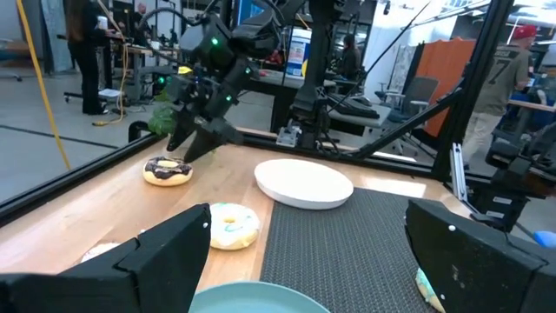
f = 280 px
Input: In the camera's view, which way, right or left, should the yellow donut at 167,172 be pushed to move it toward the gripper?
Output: Right
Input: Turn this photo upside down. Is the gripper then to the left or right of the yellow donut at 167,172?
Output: Left
